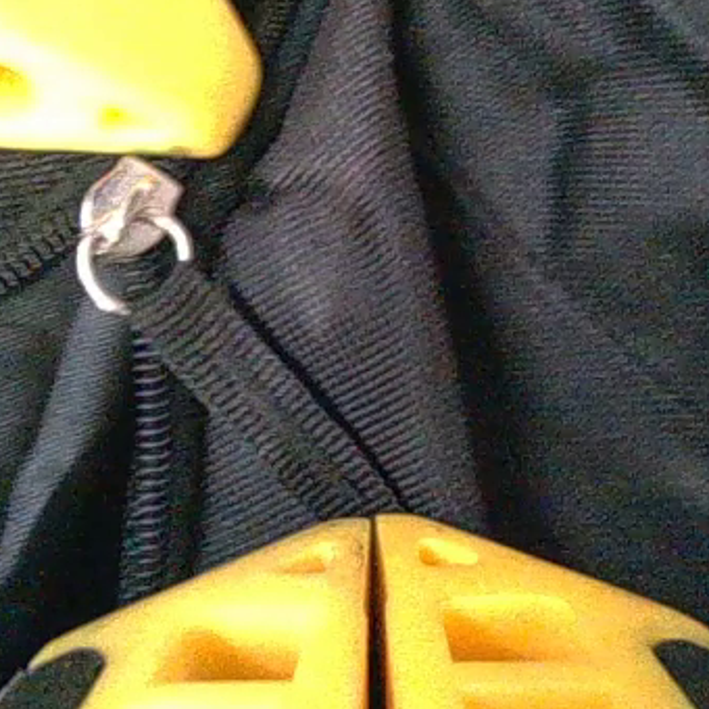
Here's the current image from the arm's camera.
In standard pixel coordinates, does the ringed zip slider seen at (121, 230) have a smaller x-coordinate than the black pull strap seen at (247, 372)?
yes
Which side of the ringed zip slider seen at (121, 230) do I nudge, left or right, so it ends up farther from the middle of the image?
right
